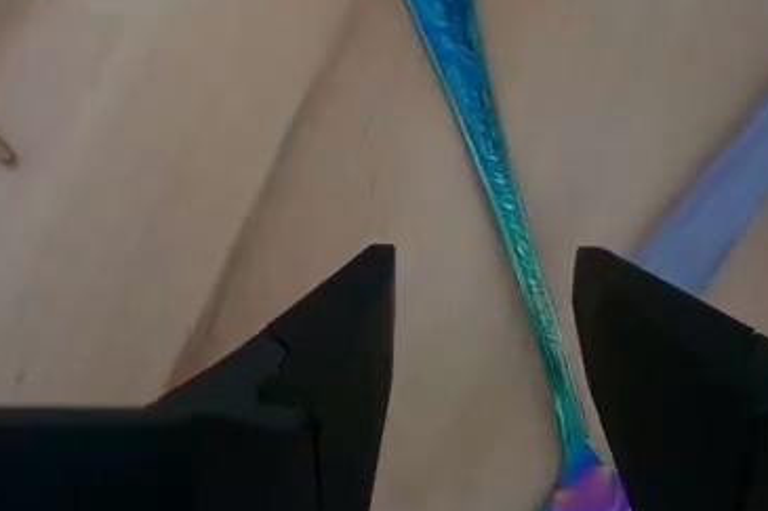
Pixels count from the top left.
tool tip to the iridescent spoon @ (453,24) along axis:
0.082 m
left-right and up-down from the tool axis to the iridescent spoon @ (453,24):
0.005 m to the left, 0.029 m up
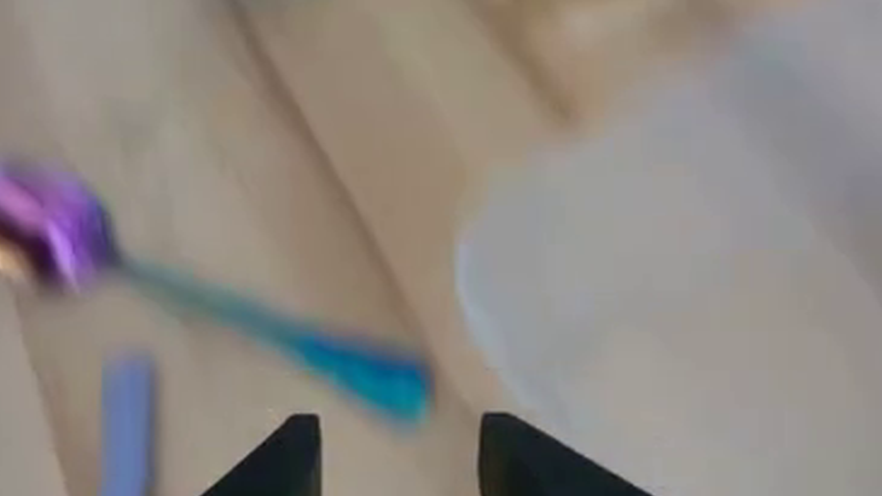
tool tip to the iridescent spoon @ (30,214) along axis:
0.188 m
